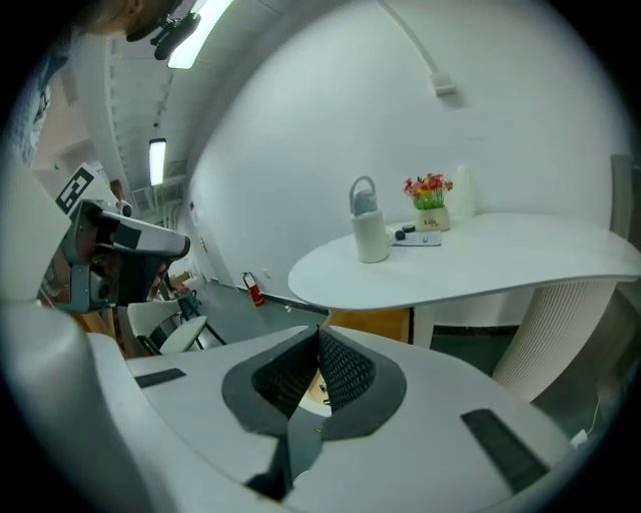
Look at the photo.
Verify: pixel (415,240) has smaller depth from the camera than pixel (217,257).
yep
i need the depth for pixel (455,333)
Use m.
It's roughly 0.708m from the lens.
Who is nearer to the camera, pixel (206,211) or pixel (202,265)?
pixel (206,211)
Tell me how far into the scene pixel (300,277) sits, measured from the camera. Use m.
The camera is 0.440m from pixel (300,277).
